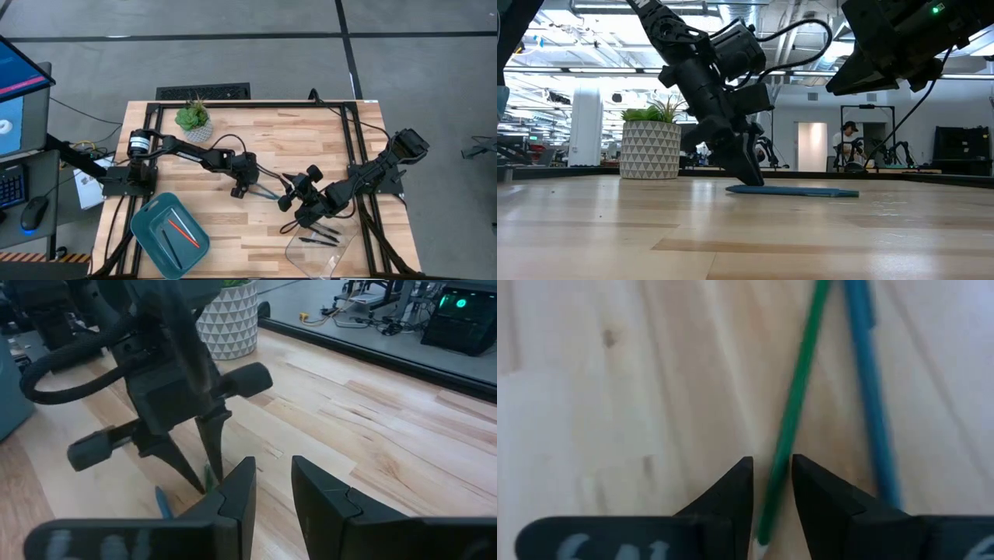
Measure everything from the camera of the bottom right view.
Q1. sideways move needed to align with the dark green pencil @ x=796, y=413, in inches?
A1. 0.5 in to the right

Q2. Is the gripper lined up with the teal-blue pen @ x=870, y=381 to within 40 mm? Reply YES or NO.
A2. NO

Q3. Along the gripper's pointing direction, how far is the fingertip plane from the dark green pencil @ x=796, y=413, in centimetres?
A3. 1.2 cm

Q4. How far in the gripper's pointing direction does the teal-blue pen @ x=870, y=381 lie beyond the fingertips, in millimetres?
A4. 16 mm

